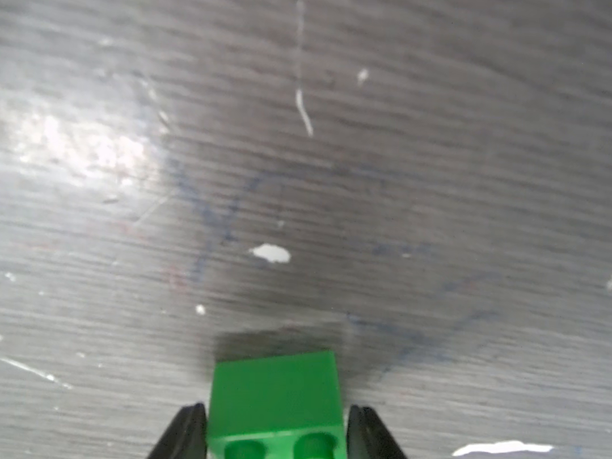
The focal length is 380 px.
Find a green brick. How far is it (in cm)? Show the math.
Position in the image: (275, 434)
Edge pixels: (207, 444), (344, 429)
Apparent size = √((344 - 207)² + (444 - 429)²) = 138 px
True size ≈ 3.1 cm
Distance = focal length × true size / apparent size = 380 × 3.1 / 138 = 8.5 cm
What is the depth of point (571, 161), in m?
0.072
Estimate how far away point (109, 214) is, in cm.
7.6
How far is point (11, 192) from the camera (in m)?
0.073
